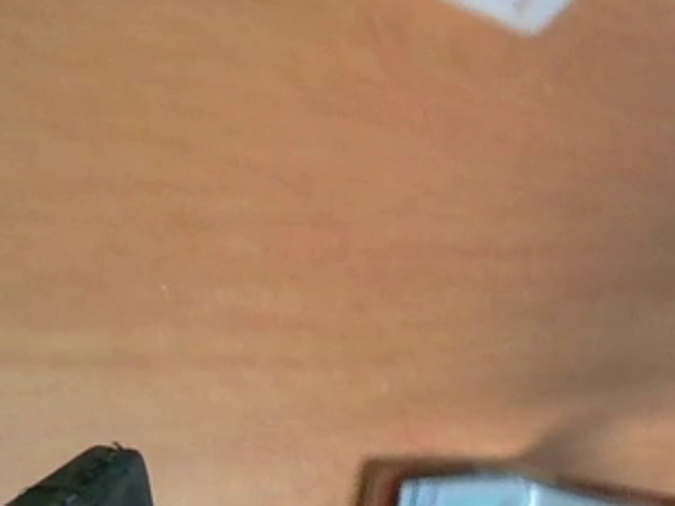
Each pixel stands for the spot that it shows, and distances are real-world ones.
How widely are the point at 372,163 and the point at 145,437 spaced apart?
0.125 m

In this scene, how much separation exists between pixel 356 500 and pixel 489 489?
0.195ft

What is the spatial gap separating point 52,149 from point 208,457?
11.5cm

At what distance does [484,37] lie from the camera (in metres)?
0.357

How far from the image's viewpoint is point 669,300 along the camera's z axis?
44.3cm

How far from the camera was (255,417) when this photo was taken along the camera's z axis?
0.316 m

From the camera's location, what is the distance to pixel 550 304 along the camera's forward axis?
395 millimetres

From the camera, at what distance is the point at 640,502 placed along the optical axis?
372 mm

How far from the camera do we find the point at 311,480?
13.11 inches

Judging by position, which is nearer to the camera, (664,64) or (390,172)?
(390,172)

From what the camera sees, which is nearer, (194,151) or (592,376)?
(194,151)

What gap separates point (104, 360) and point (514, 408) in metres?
0.185

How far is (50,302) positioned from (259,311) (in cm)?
7.1

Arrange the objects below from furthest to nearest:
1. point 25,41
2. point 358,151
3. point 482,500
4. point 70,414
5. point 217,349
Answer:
point 482,500, point 358,151, point 217,349, point 70,414, point 25,41

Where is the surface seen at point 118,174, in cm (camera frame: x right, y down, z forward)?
(-6.8, -2.5, 28.0)

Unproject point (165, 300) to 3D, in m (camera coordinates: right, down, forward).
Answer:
(-0.055, 0.015, 0.293)

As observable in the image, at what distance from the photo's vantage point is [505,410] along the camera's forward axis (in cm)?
38.5

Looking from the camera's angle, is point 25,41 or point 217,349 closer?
point 25,41

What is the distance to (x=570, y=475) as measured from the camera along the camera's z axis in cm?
41.4

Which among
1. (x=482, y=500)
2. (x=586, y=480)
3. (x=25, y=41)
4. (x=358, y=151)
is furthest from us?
(x=586, y=480)

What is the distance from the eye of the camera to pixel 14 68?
260mm

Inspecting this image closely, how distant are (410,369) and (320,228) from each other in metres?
0.072

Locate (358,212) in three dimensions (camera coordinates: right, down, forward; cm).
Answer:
(0.9, -1.6, 33.2)
